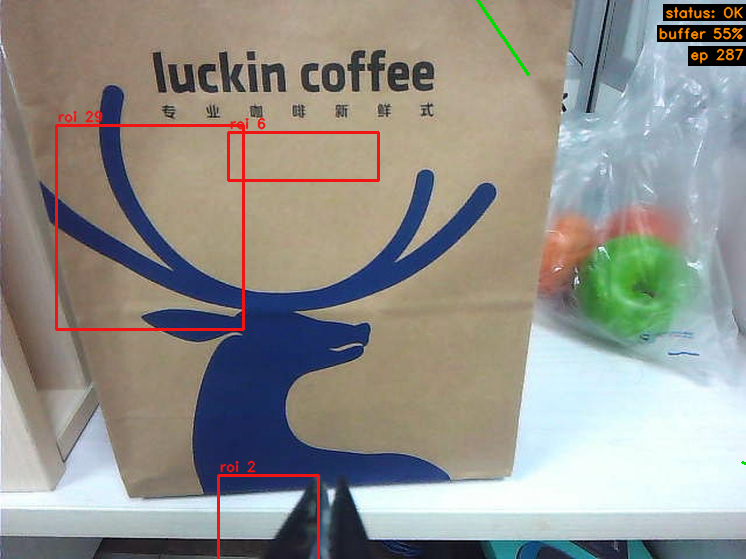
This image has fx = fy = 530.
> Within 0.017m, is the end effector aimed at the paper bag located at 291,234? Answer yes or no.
no
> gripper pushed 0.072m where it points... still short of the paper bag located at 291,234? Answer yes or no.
yes
